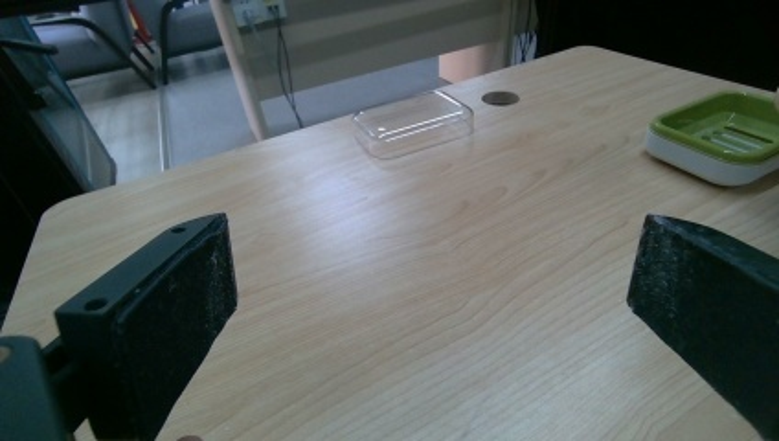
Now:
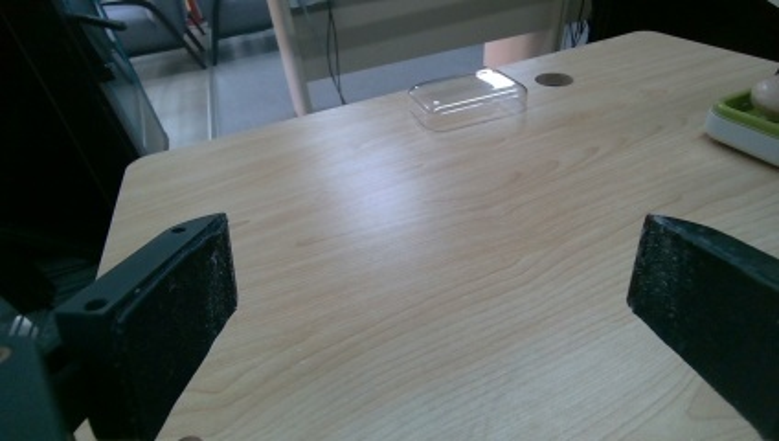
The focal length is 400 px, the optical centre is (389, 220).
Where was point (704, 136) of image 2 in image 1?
[645, 155]
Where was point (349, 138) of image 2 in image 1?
[292, 170]
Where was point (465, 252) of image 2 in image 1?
[411, 296]
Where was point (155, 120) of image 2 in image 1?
[99, 146]
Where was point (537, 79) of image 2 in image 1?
[484, 99]
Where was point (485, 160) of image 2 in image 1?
[432, 190]
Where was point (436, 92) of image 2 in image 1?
[381, 117]
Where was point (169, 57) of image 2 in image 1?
[116, 78]
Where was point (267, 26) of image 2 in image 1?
[219, 43]
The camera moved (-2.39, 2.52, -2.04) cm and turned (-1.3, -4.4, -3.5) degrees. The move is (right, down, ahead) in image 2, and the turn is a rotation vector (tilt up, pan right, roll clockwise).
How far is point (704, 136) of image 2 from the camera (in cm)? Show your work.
Same point in image 1: (645, 155)
Lens distortion: small
With the camera's turn undone = (645, 155) rotated by (1.3, 4.4, 3.5) degrees = (696, 159)
Parallax in y = 159 − 136 = 23 px
Pixels from centre = 159 − 220 = -61 px
Depth = (focal length × move down − pixels from centre × move ahead) / parallax = (400 × 2.52 − (-61) × (-2.04)) / 23 = (1008 − 124.44) / 23 = 883.56 / 23 = 38.4 cm
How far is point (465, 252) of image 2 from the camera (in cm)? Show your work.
Same point in image 1: (411, 296)
Lens distortion: small
With the camera's turn undone = (411, 296) rotated by (1.3, 4.4, 3.5) degrees = (437, 289)
Parallax in y = 289 − 252 = 37 px
Pixels from centre = 289 − 220 = 69 px
Depth = (focal length × move down − pixels from centre × move ahead) / parallax = (400 × 2.52 − 69 × (-2.04)) / 37 = (1008 − (-140.76)) / 37 = 1148.76 / 37 = 31.0 cm
